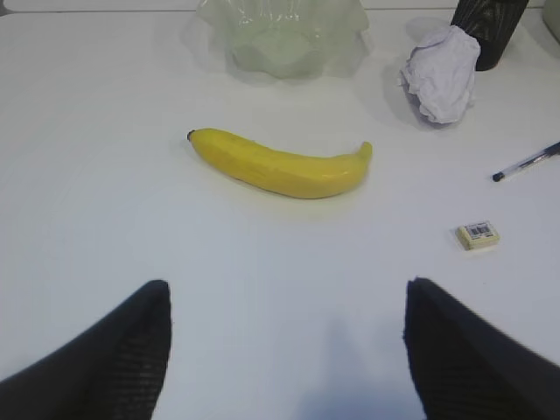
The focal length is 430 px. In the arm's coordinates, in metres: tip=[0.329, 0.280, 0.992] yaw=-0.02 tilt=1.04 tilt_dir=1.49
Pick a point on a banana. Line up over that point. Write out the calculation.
Banana: pixel (277, 164)
Going straight down, the gripper lands: below the image
Offset right in the image: about 0.011 m
Offset up in the image: about 0.230 m
Image right, in the arm's axes = (cos(yaw), sin(yaw)) = (cos(-0.02), sin(-0.02)) = (1.000, -0.020)
Image up, in the arm's axes = (-sin(yaw), cos(yaw)) = (0.020, 1.000)
Move = offset right * image right + offset up * image up = 0.011 * (1.000, -0.020) + 0.230 * (0.020, 1.000) = (0.016, 0.230) m
Goal = tip + move = (0.329, 0.280) + (0.016, 0.230) = (0.345, 0.510) m
Length of the move = sqrt(0.016^2 + 0.230^2) = 0.231 m
Lined up before the move (within 0.02 m)? 0.231 >= 0.02, so no
